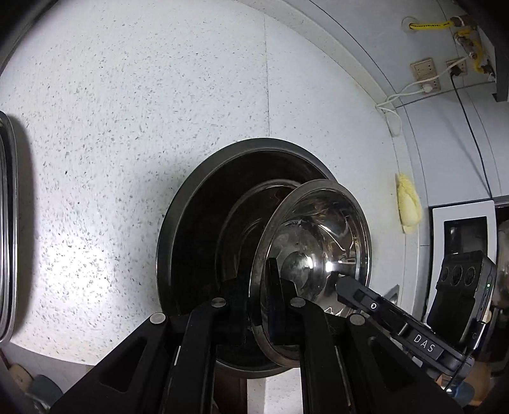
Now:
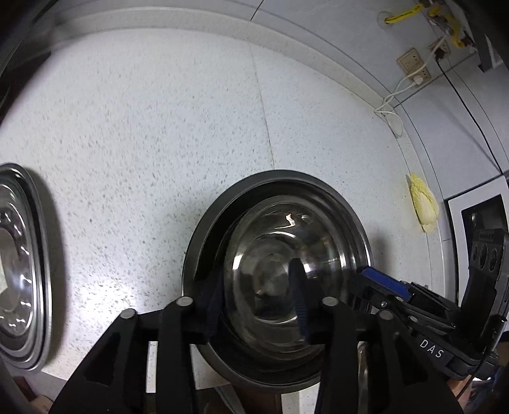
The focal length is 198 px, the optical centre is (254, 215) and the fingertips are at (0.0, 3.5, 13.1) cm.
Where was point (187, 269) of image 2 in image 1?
[164, 234]
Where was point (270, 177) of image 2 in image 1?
[266, 145]
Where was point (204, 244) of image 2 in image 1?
[185, 209]
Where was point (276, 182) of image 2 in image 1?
[274, 153]
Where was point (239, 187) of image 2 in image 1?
[231, 151]
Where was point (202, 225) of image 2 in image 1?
[185, 187]
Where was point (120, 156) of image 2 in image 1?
[108, 105]
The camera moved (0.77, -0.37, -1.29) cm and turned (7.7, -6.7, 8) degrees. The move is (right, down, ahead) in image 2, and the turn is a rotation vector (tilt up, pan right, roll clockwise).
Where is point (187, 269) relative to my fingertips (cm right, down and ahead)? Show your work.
Match in image 1: (164, 234)
Lens distortion: small
Corrected for the turn = (164, 234) rotated by (-7.7, 6.7, -8) degrees = (194, 271)
Parallax in x = 194 - 187 = 7 px, too small to triangulate
Estimated depth ≈ 10.9 cm
Right of the camera ≈ -4.0 cm
Down from the camera ≈ 3.2 cm
From the fingertips = (right, down, depth) - fingertips = (-4.0, 3.2, 10.9) - (0.0, 3.5, 13.1) = (-4.0, -0.3, -2.2) cm
Between the fingers? maybe
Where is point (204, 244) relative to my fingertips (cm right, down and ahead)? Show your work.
Match in image 1: (185, 209)
Lens distortion: small
Corrected for the turn = (185, 209) rotated by (-7.7, 6.7, -8) degrees = (211, 243)
Parallax in x = 211 - 204 = 7 px, too small to triangulate
Estimated depth ≈ 11.6 cm
Right of the camera ≈ -3.1 cm
Down from the camera ≈ 1.8 cm
From the fingertips = (right, down, depth) - fingertips = (-3.1, 1.8, 11.6) - (0.0, 3.5, 13.1) = (-3.1, -1.7, -1.5) cm
Between the fingers? no
